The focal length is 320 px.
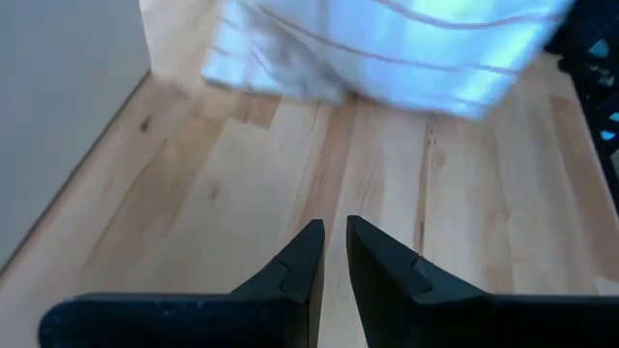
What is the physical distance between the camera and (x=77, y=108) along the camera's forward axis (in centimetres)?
25.0

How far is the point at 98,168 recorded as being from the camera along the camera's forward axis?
276 millimetres

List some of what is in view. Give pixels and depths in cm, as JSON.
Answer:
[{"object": "white towel", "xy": [388, 47], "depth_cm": 30.9}]

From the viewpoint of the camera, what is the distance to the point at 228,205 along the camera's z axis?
27.9 centimetres

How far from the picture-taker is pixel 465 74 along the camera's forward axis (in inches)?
12.53

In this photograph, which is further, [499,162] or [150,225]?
[499,162]

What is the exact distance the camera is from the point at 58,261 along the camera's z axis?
0.233 metres

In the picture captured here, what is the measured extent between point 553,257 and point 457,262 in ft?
0.359

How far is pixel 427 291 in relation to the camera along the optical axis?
0.058 m

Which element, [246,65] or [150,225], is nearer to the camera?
[150,225]

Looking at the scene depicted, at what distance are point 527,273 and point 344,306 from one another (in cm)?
18.5

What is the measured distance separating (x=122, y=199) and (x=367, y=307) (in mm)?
251

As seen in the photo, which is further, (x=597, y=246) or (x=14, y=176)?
(x=597, y=246)

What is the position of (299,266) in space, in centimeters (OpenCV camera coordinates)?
(-0.2, 2.0, 6.8)

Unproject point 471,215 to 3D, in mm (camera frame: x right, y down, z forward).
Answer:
(165, 43, 318)

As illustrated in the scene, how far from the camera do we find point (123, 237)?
249 mm

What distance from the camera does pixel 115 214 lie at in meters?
0.258

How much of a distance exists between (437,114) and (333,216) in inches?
7.99
